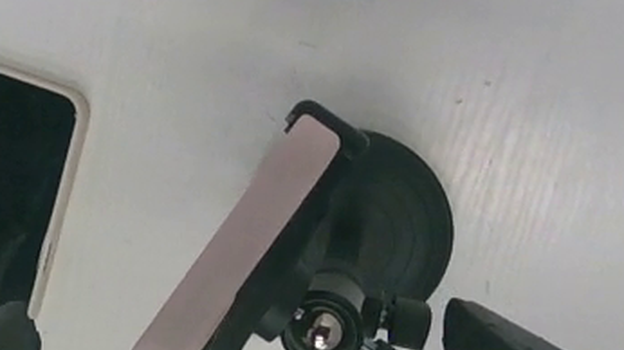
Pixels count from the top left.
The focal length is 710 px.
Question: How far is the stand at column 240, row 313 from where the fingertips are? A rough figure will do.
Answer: Distance is 0.03 m.

